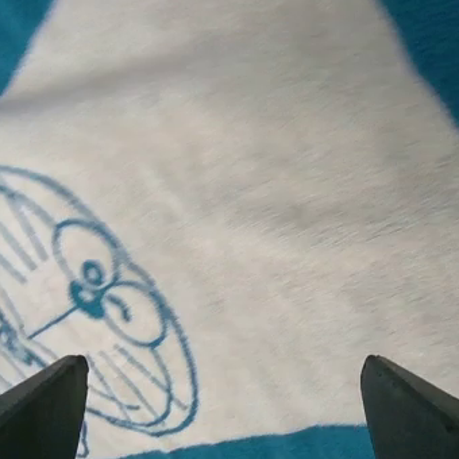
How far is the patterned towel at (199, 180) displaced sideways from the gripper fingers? Left 0.5 inches.
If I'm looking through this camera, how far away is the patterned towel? 9.7 inches.
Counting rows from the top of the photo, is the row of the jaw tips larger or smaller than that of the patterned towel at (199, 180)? Larger.
